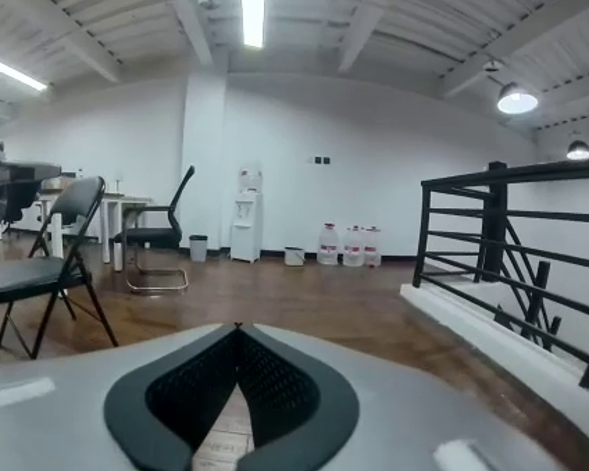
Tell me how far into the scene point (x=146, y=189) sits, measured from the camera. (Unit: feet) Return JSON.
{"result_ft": 7.4}
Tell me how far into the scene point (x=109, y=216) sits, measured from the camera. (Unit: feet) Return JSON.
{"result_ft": 5.4}
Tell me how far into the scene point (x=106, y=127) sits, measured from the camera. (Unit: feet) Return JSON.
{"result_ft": 6.5}
